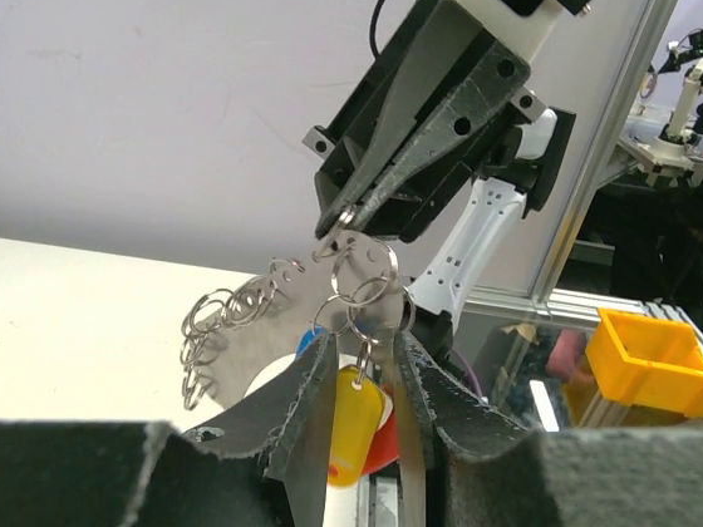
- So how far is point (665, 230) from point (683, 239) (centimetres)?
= 10.7
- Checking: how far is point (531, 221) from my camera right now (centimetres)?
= 78.6
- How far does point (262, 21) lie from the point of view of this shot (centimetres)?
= 65.2
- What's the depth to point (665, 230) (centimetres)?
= 184.6
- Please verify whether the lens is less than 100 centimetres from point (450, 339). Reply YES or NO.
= YES
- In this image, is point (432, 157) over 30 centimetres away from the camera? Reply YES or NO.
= NO
